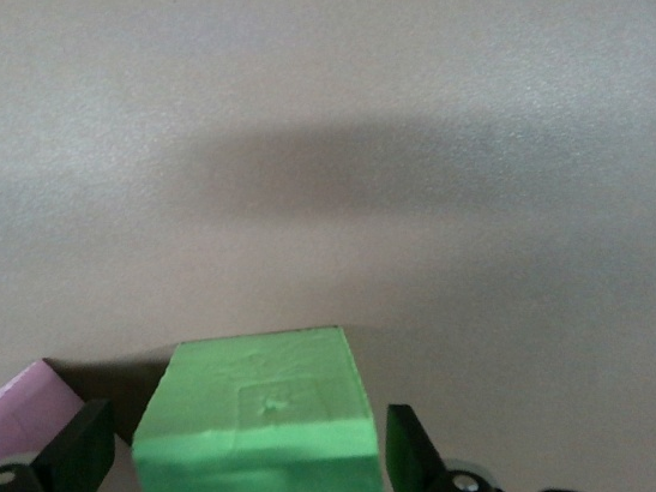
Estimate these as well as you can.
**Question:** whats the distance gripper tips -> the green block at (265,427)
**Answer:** 5.6 centimeters

